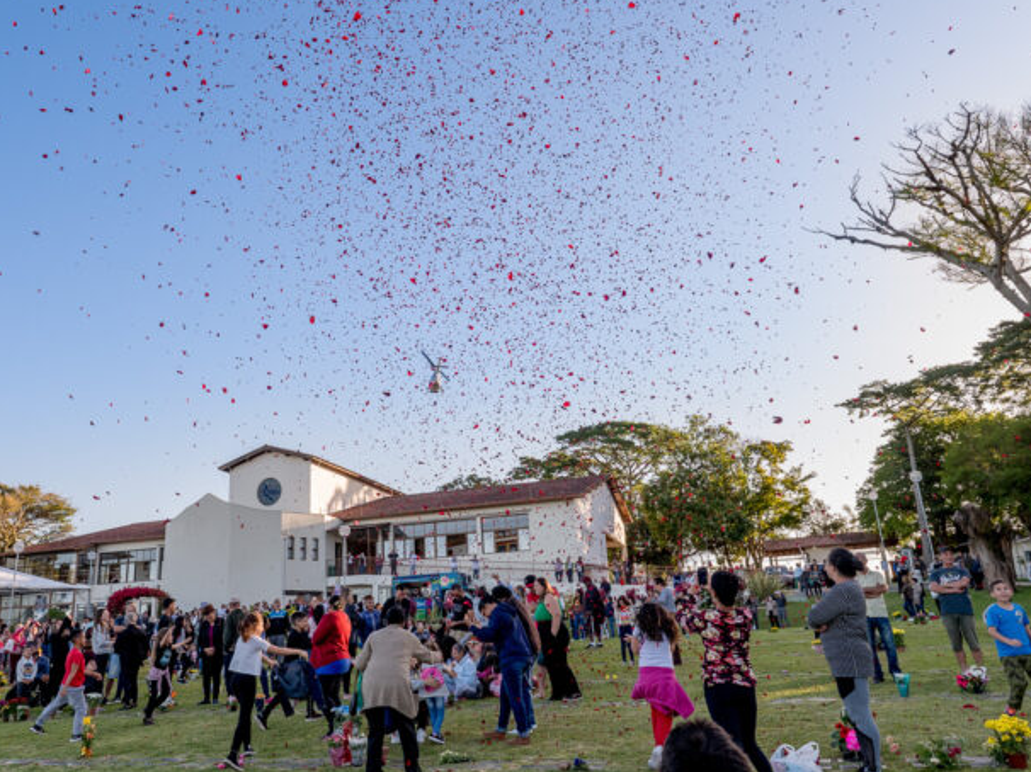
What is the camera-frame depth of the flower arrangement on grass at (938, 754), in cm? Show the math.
Edges: (914, 754), (962, 754)
Physical size across the line of sight: about 37.0 cm
Apparent size = 962 - 914 = 48 px
Focal length: about 770 px
Depth = focal length * physical size / apparent size = 770 * 37.0 / 48 = 593.5 cm
